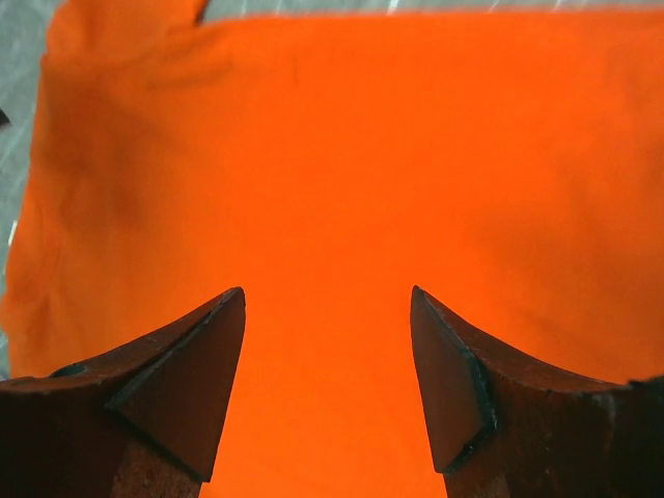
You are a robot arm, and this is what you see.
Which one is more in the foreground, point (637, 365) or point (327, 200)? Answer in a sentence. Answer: Comparing point (637, 365) and point (327, 200), the smaller distance from the camera belongs to point (637, 365).
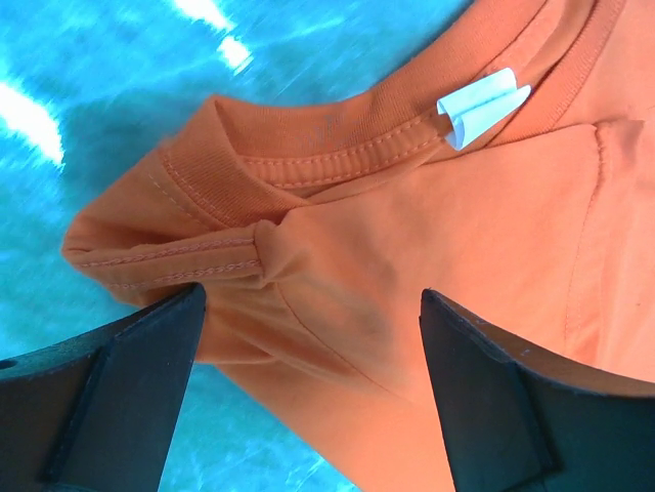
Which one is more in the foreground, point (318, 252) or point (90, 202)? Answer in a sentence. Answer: Comparing point (318, 252) and point (90, 202), the smaller distance from the camera belongs to point (90, 202).
